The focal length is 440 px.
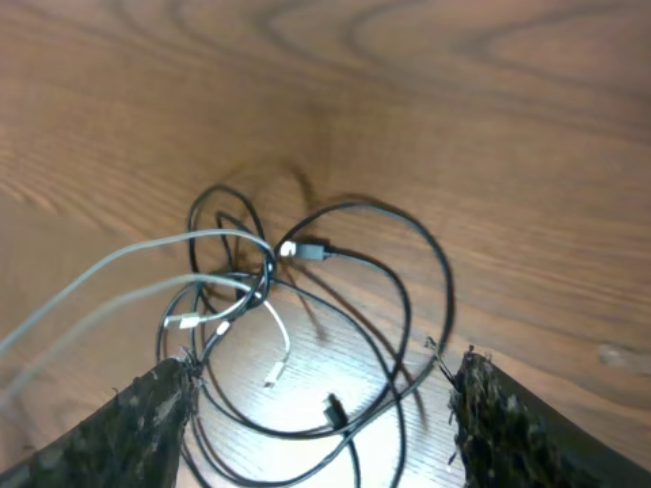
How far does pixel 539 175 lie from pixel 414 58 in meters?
0.138

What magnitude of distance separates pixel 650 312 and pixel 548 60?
0.636 ft

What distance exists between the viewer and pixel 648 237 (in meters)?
0.304

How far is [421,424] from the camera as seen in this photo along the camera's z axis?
35.2cm

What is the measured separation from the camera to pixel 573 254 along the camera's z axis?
320mm

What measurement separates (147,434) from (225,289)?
0.351 metres

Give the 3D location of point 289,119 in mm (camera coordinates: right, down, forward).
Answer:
(-34, -114, 405)

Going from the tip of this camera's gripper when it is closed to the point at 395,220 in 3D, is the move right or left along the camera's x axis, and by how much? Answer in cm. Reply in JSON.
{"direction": "right", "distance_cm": 6.0}

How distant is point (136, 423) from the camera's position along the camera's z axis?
0.073 meters

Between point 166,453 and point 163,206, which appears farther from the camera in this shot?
point 163,206

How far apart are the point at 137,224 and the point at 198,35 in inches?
8.10

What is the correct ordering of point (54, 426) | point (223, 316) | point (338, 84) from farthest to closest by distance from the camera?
point (54, 426) > point (223, 316) > point (338, 84)

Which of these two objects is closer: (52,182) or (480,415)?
(480,415)

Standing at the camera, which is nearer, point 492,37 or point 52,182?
point 492,37

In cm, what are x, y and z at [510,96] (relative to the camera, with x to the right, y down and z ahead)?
(14.2, -11.3, 34.0)

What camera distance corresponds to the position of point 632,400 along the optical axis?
0.997 ft

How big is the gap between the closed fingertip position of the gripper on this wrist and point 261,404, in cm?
33.3

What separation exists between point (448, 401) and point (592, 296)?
130mm

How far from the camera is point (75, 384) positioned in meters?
0.485

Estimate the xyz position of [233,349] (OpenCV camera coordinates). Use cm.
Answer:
(-8.7, 9.9, 41.5)

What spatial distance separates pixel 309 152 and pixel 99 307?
291 mm

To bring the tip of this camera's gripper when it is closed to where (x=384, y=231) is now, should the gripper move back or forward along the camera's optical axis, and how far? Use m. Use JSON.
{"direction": "forward", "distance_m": 0.274}

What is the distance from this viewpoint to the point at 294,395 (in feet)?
1.282

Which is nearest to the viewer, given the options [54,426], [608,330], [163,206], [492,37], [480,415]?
[480,415]

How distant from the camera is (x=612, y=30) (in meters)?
0.318

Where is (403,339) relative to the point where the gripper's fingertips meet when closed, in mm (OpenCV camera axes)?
(66, 43, 264)

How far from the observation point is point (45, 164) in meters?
0.517
